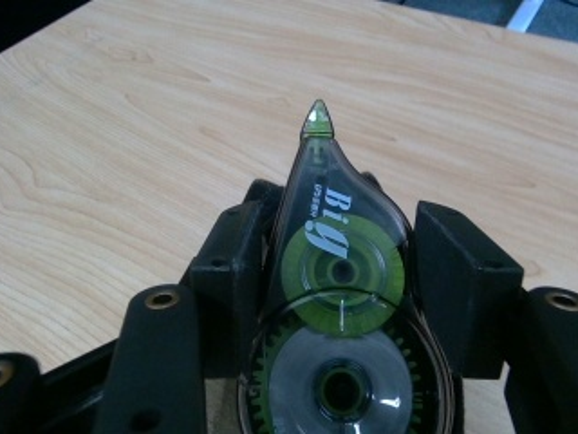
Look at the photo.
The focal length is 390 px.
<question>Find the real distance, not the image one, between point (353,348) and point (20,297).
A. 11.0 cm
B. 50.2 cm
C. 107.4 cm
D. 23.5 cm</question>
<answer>D</answer>
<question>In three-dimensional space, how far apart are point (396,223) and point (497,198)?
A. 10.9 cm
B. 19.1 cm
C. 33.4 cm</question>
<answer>B</answer>
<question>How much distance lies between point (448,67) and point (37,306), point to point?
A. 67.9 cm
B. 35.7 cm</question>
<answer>B</answer>
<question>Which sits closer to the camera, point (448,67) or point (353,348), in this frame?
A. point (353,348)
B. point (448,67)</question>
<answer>A</answer>
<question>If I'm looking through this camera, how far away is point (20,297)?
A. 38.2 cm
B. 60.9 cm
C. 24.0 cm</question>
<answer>C</answer>
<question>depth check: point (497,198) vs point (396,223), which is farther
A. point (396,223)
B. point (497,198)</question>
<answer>B</answer>
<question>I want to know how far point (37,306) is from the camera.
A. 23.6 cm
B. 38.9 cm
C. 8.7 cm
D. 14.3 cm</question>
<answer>A</answer>
